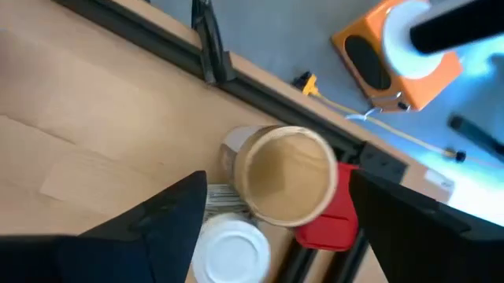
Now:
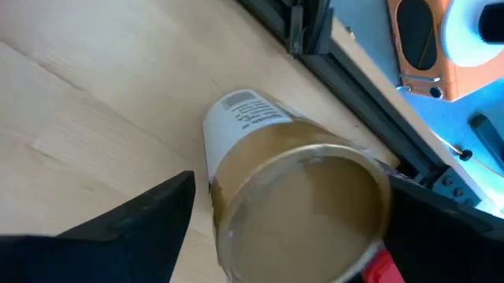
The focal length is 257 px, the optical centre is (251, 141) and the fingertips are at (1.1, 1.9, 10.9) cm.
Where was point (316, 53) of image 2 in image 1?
[228, 80]
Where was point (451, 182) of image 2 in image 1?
[372, 155]
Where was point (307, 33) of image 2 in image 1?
[215, 68]
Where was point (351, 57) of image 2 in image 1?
[258, 80]
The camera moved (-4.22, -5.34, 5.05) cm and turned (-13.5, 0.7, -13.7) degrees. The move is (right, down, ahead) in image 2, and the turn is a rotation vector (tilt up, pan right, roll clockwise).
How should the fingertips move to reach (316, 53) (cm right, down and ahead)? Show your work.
Same point in image 1: (228, 80)
Lens distortion: small
Corrected for the turn = (228, 80) rotated by (13.5, -0.7, 13.7) degrees = (247, 7)
Shift in x = 247 − 316 = -69 px
Pixels from centre = 247 − 251 = -4 px
Depth = (focal length × move right − pixels from centre × move ahead) ÷ shift = (257 × (-4.22) − (-4) × 5.05) ÷ (-69) = (-1084.54 − (-20.2)) ÷ (-69) = -1064.34 ÷ (-69) = 15.4 cm
Right of the camera = (x − centre x) × depth ÷ focal length = (316 − 251) × 15.4 ÷ 257 = 3.9 cm
Down from the camera = (y − centre y) × depth ÷ focal length = (53 − 141) × 15.4 ÷ 257 = -5.3 cm
From the fingertips = (right, down, depth) − fingertips = (3.9, -5.3, 15.4) − (1.1, 1.9, 10.9) = (2.8, -7.2, 4.5) cm
Would closing now pinch that exact spot? no
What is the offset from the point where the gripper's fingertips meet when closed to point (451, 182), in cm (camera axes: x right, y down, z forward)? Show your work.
Same point in image 1: (372, 155)
Lens distortion: small
Corrected for the turn = (372, 155) rotated by (13.5, -0.7, 13.7) degrees = (369, 123)
Shift in x = 369 − 451 = -82 px
Pixels from centre = 369 − 251 = 118 px
Depth = (focal length × move right − pixels from centre × move ahead) ÷ shift = (257 × (-4.22) − 118 × 5.05) ÷ (-82) = (-1084.54 − 595.9) ÷ (-82) = -1680.44 ÷ (-82) = 20.5 cm
Right of the camera = (x − centre x) × depth ÷ focal length = (451 − 251) × 20.5 ÷ 257 = 16.0 cm
Down from the camera = (y − centre y) × depth ÷ focal length = (182 − 141) × 20.5 ÷ 257 = 3.3 cm
From the fingertips = (right, down, depth) − fingertips = (16.0, 3.3, 20.5) − (1.1, 1.9, 10.9) = (14.9, 1.4, 9.6) cm
Would closing now pinch that exact spot? no
